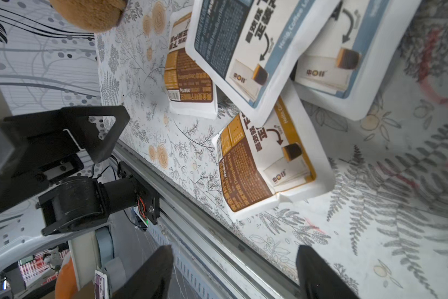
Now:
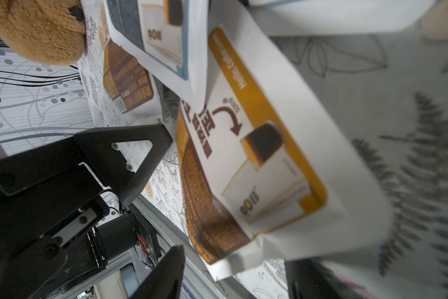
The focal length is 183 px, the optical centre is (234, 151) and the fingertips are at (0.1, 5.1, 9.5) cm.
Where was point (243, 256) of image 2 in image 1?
[264, 204]
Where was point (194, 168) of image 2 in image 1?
[244, 154]
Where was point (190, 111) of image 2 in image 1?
[249, 123]
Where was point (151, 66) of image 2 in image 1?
[227, 90]
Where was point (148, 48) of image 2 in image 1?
[229, 80]
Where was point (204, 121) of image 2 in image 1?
[260, 132]
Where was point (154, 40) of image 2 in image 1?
[238, 80]
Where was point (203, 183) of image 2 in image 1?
[250, 163]
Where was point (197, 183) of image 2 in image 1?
[245, 163]
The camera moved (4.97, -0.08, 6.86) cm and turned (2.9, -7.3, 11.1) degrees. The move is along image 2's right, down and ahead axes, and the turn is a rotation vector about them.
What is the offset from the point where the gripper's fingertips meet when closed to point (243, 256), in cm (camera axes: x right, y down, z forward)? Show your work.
In image 1: (264, 204)
Lens distortion: small
Corrected for the turn = (264, 204) rotated by (-2.9, 7.3, -11.1) degrees = (300, 207)
Disparity in x = 300 - 243 = 57 px
Pixels from centre = 300 - 234 = 66 px
Depth = (focal length * move right - pixels from centre * move ahead) / disparity = (183 * 4.97 - 66 * 6.86) / 57 = (909.51 - 452.76) / 57 = 456.75 / 57 = 8.0 cm
Right of the camera ~ 0.4 cm
Down from the camera ~ 4.3 cm
Offset = (right, down, depth) - fingertips = (0.4, 4.3, 8.0) - (0.1, 5.1, 9.5) = (0.3, -0.8, -1.5) cm
Between the fingers? maybe
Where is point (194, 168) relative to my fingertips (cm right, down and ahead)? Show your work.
In image 1: (244, 154)
Lens distortion: small
Corrected for the turn = (244, 154) rotated by (-2.9, 7.3, -11.1) degrees = (269, 159)
Disparity in x = 269 - 194 = 75 px
Pixels from centre = 269 - 234 = 35 px
Depth = (focal length * move right - pixels from centre * move ahead) / disparity = (183 * 4.97 - 35 * 6.86) / 75 = (909.51 - 240.1) / 75 = 669.41 / 75 = 8.9 cm
Right of the camera = (x - centre x) * depth / focal length = (194 - 234) * 8.9 / 183 = -1.9 cm
Down from the camera = (y - centre y) * depth / focal length = (168 - 151) * 8.9 / 183 = 0.8 cm
Offset = (right, down, depth) - fingertips = (-1.9, 0.8, 8.9) - (0.1, 5.1, 9.5) = (-2.0, -4.3, -0.6) cm
Between the fingers? no
